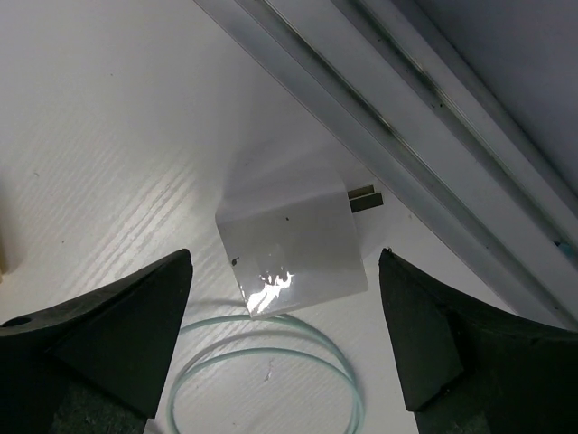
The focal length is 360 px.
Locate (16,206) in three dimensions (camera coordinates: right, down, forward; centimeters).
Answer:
(-13.1, -0.4, 16.4)

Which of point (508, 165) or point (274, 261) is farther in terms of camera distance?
point (508, 165)

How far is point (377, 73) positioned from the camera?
16.4cm

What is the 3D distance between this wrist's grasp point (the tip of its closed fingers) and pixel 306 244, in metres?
0.012

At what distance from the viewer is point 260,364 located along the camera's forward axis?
0.668ft

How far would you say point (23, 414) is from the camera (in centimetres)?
6.3

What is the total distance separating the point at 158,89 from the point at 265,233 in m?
0.078

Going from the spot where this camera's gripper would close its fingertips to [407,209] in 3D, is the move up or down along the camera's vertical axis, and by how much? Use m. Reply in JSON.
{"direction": "up", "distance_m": 0.021}

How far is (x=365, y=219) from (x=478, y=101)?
0.267ft

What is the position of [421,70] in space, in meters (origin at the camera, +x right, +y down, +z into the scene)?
(0.059, -0.069, 0.167)

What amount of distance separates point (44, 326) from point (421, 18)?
18.3 cm

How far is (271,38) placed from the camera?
0.155m

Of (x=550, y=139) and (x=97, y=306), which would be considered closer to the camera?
(x=97, y=306)

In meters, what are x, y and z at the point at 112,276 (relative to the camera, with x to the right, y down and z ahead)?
(-0.093, 0.031, 0.179)

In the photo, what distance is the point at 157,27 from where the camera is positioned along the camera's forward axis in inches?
5.70

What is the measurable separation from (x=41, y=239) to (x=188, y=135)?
0.294 ft

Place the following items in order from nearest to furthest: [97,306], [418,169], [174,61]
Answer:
[97,306]
[174,61]
[418,169]

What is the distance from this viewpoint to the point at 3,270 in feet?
0.571

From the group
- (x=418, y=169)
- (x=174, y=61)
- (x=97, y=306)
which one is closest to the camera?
(x=97, y=306)

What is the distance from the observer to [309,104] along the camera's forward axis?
0.161 metres

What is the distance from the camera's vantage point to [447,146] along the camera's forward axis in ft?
0.584

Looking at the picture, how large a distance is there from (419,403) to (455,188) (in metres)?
0.119

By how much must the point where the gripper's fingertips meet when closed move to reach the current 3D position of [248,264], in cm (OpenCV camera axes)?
(-1.5, 0.2, 0.2)

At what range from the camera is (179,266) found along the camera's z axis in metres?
0.133

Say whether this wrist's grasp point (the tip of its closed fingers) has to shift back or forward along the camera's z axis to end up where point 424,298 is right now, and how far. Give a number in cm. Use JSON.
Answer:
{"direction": "back", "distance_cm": 5.5}

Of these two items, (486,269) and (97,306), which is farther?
(486,269)

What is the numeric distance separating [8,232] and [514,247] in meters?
0.263
